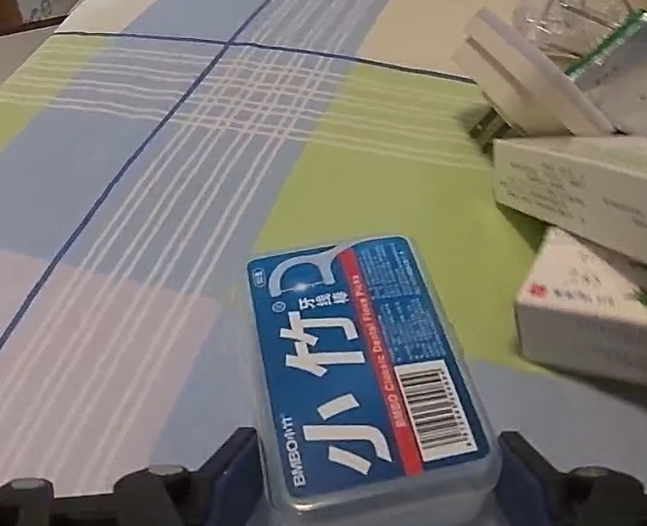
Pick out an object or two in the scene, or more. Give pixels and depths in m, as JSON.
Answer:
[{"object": "blue floss-pick box", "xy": [369, 377], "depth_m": 0.146}]

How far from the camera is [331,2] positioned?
1.210ft

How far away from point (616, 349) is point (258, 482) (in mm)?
106

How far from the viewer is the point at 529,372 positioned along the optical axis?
7.40 inches

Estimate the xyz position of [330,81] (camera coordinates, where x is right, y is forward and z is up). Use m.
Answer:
(0.002, 0.307, 0.091)

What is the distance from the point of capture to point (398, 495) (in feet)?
0.423

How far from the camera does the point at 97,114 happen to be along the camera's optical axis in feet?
0.966

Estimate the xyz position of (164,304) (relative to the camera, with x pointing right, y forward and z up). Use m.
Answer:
(-0.054, 0.211, -0.014)

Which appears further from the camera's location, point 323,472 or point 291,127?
point 291,127

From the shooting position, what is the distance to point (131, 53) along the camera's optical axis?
0.335 m

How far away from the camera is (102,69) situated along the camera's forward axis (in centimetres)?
32.5

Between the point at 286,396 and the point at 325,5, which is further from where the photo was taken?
the point at 325,5

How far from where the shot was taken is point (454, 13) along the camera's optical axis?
36.1cm

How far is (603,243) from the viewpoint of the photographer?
17.5cm

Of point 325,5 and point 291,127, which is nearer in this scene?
point 291,127

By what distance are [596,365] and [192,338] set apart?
0.126 metres

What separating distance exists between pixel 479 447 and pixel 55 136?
0.247 m

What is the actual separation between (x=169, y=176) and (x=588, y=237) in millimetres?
168
